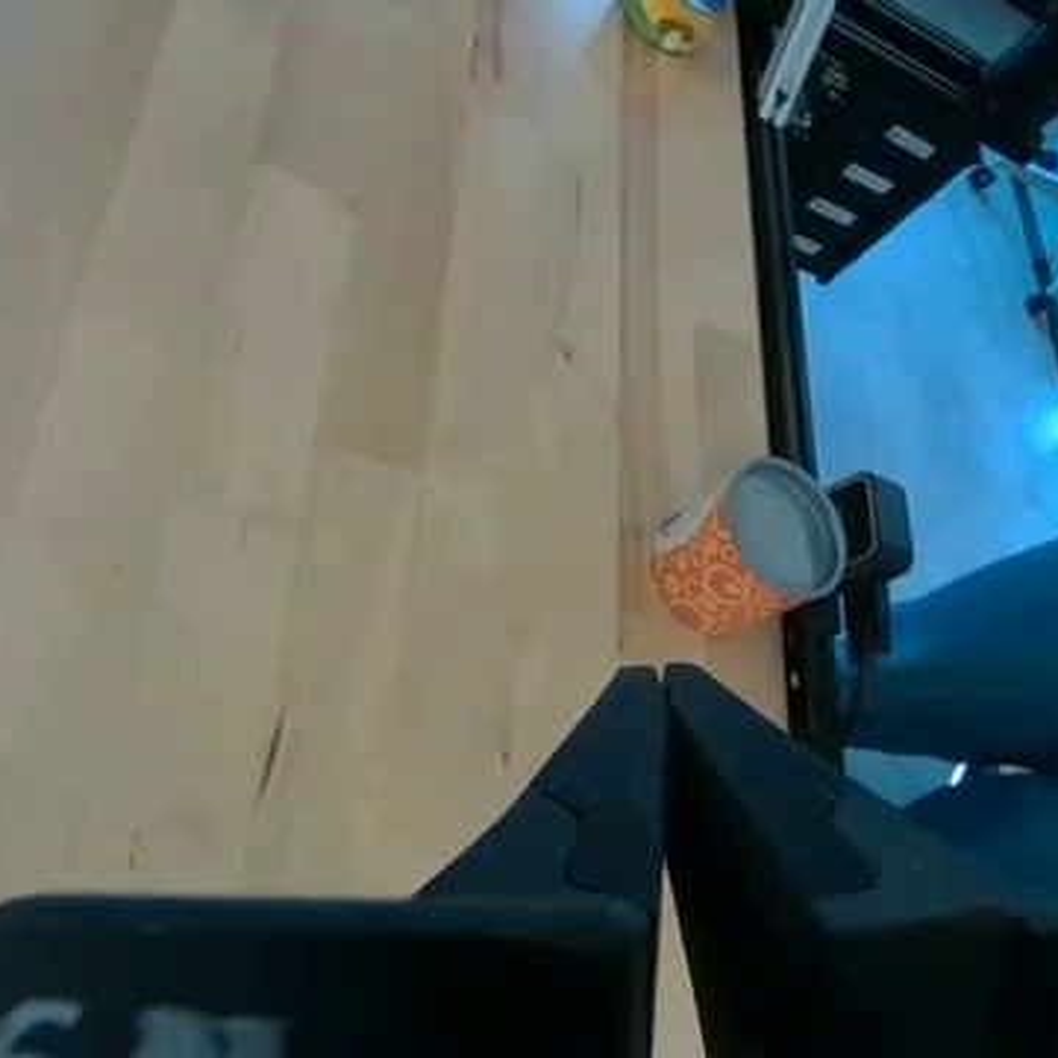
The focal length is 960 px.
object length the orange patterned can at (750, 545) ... 8.4 centimeters
